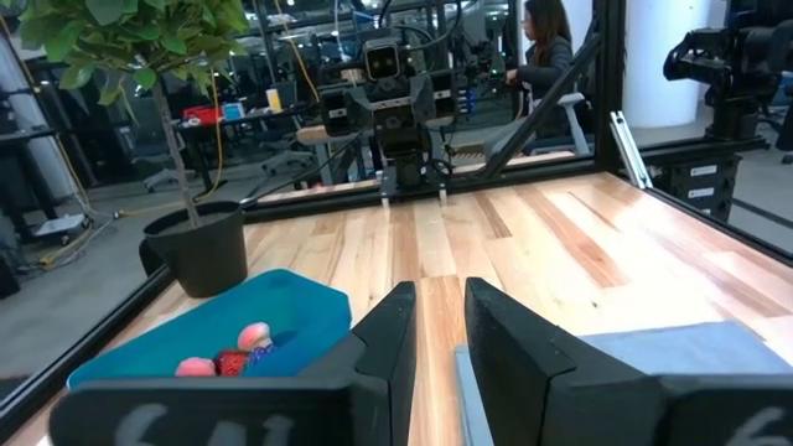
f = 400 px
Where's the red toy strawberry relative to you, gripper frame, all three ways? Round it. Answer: left 15 cm, down 17 cm, forward 19 cm
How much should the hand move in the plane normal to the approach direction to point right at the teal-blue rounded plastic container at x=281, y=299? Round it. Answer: left 14 cm, down 16 cm
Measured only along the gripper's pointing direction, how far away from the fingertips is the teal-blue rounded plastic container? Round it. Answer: ~28 cm
